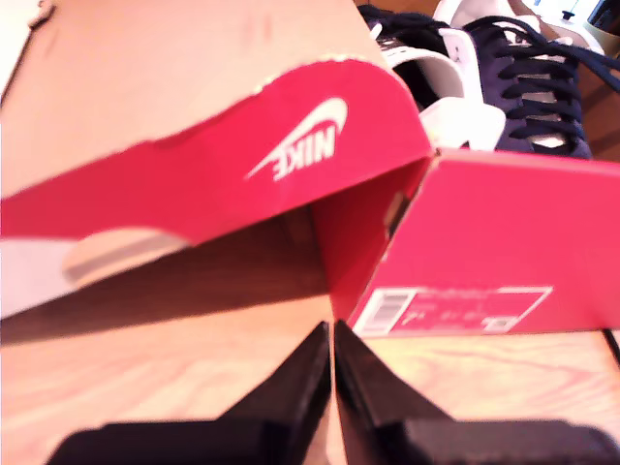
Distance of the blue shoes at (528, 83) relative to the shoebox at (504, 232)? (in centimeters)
approx. 17 centimeters
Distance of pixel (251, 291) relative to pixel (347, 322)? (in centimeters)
approx. 5 centimeters
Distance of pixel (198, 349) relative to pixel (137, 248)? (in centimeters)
approx. 8 centimeters
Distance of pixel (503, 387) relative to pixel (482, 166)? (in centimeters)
approx. 14 centimeters
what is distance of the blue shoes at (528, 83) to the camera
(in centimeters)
approx. 29 centimeters
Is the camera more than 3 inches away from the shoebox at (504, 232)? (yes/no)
yes
